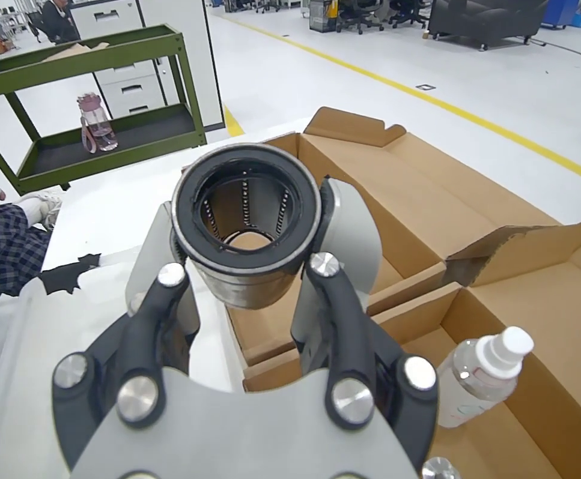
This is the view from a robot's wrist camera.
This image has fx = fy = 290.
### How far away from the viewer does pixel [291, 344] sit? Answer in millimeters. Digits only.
258

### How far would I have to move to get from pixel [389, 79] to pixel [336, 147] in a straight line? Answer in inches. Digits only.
93.0

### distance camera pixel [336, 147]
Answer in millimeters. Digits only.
478

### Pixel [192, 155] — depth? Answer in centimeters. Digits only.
58.8

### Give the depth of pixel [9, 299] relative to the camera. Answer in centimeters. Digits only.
105.1

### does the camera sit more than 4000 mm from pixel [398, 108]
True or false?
False

